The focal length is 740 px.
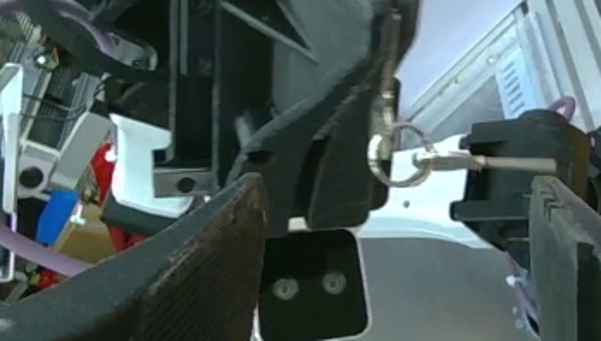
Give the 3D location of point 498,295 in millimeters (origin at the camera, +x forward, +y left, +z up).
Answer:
(611, -166, -104)

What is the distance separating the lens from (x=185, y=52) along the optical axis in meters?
0.230

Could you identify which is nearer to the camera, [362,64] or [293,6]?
[362,64]

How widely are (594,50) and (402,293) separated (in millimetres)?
300

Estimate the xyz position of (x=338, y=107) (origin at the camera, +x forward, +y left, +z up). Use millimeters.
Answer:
(190, -10, 16)

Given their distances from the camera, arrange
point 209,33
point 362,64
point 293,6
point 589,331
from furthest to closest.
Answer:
1. point 209,33
2. point 293,6
3. point 362,64
4. point 589,331

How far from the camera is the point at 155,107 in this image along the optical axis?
1.183 feet

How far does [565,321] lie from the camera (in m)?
0.098

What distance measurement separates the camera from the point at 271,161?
0.220 m

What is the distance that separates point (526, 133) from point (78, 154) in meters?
0.567

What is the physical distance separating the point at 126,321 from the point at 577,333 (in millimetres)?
53

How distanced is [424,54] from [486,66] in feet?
0.249

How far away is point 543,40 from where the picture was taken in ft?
2.220

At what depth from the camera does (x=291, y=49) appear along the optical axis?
202 mm

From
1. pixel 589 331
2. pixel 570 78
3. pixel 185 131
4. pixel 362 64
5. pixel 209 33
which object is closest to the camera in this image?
pixel 589 331

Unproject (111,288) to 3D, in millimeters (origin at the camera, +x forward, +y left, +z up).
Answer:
(95, 22, -14)

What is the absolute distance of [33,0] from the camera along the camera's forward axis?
281 millimetres

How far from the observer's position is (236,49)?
0.218m

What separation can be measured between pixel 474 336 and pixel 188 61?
1.516ft

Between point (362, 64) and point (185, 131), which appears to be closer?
point (362, 64)

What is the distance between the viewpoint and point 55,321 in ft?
0.272

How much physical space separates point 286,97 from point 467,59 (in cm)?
60.6
